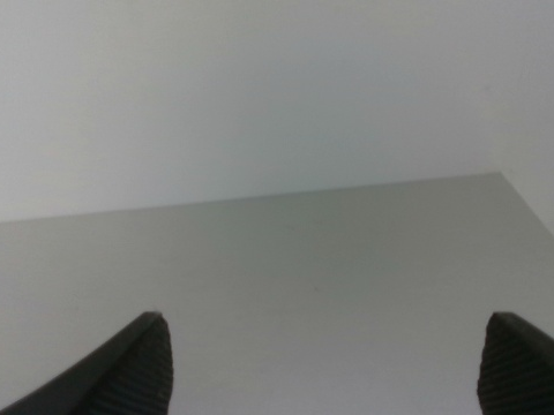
**Is the point at column 99, row 337 at a shallower depth than the point at column 89, row 45?
(A) No (B) Yes**
B

**From the camera, how far is the point at column 85, row 88?
(A) 62.5 centimetres (B) 19.6 centimetres (C) 35.0 centimetres**
A

**The point at column 417, row 289 — depth?
(A) 78.0 centimetres (B) 44.5 centimetres**
B

**Distance of the point at column 223, row 152 from the lens?
(A) 33.0 centimetres (B) 65.9 centimetres (C) 46.6 centimetres**
B

**Measure how far the point at column 99, row 337 and the point at column 417, row 289 are from each other.
(A) 58.1 centimetres (B) 27.3 centimetres**
B

**Work out how far the point at column 245, row 188 is from the camera's viewpoint.
(A) 129.3 centimetres (B) 68.3 centimetres**
B

**How far away from the viewer does the point at column 323, row 106 sit?
(A) 31.6 centimetres (B) 62.7 centimetres**
B

